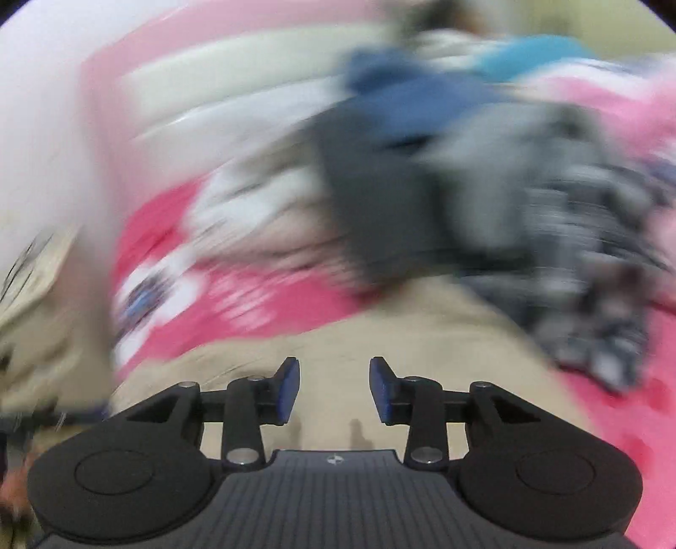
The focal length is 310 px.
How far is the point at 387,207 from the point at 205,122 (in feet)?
2.390

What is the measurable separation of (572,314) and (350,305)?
0.253 m

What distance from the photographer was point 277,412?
0.094 metres

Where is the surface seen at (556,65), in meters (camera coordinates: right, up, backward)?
(0.397, 0.401, -0.347)

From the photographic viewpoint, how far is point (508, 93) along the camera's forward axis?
337 millimetres

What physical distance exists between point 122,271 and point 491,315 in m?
0.633

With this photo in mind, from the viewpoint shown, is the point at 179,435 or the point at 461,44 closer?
the point at 179,435

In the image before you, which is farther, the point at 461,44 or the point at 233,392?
the point at 461,44

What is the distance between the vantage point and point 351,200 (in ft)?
1.095

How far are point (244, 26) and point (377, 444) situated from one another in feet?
3.497

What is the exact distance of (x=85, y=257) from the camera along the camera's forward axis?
68.1 cm

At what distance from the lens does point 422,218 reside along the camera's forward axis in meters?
0.317

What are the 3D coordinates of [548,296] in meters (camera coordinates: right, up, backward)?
(0.213, -0.006, -0.262)

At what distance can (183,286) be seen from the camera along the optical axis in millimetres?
440

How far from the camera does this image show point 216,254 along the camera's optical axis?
0.478 m

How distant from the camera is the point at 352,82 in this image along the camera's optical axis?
0.418 m

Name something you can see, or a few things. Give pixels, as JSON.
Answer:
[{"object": "beige garment", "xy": [422, 330]}]

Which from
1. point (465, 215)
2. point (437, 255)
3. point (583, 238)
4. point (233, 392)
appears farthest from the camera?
point (437, 255)
